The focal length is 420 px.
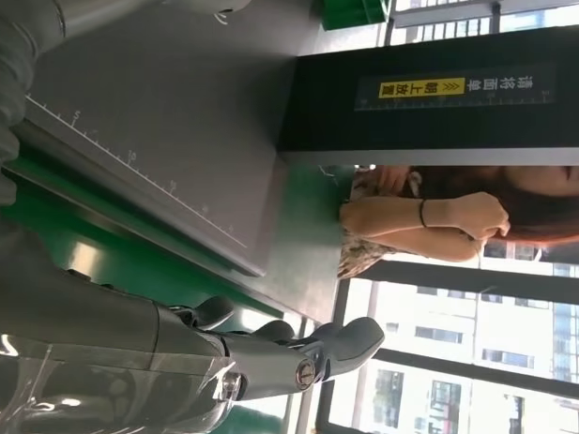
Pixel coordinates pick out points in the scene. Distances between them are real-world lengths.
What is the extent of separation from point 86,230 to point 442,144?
285mm

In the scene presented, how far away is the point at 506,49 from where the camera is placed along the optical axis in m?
0.35

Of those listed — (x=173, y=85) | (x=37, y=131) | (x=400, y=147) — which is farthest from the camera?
(x=400, y=147)

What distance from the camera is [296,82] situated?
17.36 inches

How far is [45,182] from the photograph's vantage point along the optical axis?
22.7 cm

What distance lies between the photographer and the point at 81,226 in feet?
0.89

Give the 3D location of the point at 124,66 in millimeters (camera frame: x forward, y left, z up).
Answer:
(239, 95, 87)

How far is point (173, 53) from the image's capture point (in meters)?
0.28

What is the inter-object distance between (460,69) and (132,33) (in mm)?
273

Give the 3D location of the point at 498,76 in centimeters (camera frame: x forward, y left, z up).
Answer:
(35.2, -17.6, 11.8)

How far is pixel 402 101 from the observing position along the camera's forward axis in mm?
384

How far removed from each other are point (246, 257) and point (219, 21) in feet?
0.65

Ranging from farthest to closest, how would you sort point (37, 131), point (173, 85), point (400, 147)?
point (400, 147) → point (173, 85) → point (37, 131)

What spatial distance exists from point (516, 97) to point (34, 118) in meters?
0.34

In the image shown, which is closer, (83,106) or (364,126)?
(83,106)

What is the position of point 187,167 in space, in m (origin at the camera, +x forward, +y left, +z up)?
(0.299, 0.073, 0.036)

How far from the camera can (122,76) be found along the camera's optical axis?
0.782ft

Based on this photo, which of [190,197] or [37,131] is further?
[190,197]

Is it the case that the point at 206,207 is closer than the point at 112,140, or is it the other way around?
the point at 112,140

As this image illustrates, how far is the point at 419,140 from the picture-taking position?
36.7cm

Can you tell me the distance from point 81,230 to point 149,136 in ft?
0.25

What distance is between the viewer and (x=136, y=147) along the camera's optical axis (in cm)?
25.3

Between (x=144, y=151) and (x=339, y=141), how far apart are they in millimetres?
199
